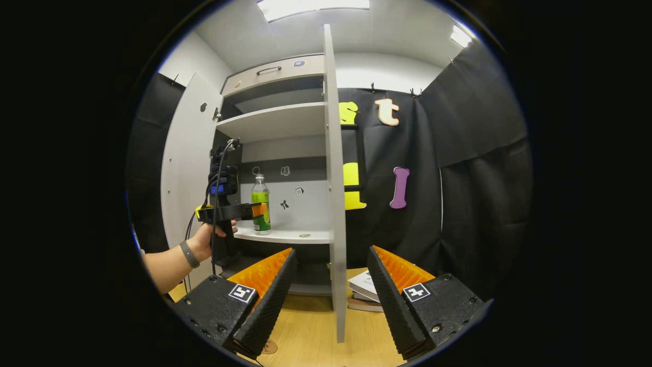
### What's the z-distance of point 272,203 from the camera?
754 millimeters.

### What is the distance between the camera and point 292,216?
750 millimeters.

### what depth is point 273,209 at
753 millimeters.

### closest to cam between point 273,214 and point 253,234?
Point 253,234.

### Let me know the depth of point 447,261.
777 millimeters.

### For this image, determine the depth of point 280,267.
109 millimeters.

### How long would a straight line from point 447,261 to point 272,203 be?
1281 millimeters.

